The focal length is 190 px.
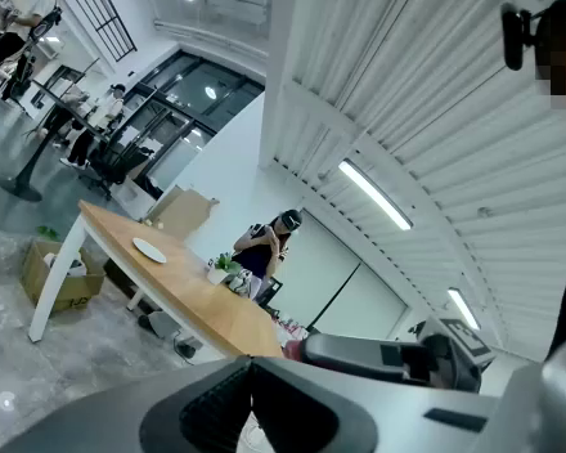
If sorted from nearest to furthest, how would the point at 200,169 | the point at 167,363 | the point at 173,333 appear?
the point at 167,363
the point at 173,333
the point at 200,169

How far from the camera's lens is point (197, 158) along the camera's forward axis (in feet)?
12.827

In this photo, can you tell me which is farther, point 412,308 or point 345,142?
point 412,308

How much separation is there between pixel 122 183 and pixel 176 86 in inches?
150.75

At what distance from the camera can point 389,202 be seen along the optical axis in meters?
2.338

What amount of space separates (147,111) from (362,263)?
22.442 feet

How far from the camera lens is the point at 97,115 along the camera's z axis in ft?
3.564

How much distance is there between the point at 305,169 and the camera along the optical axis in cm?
369.5

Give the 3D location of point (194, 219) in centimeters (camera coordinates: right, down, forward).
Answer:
(-172.1, -17.6, 359.8)

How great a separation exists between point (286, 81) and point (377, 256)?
147.87 inches

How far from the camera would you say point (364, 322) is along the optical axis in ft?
13.485

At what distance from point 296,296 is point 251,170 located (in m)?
2.824

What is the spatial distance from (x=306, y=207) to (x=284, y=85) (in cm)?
242.2

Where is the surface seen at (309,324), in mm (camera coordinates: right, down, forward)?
(624, 2108, 3894)

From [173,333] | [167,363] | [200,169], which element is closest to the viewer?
[167,363]

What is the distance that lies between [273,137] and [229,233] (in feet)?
6.389

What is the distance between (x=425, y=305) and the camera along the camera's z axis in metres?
4.277

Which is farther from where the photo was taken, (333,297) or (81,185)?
(333,297)

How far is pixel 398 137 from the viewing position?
6.463 feet

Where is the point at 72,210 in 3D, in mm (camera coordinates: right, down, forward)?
(-2311, -292, 1453)

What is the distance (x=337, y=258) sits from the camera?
424.4 centimetres

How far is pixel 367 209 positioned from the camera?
11.192 feet

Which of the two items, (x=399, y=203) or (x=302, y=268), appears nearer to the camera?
(x=399, y=203)
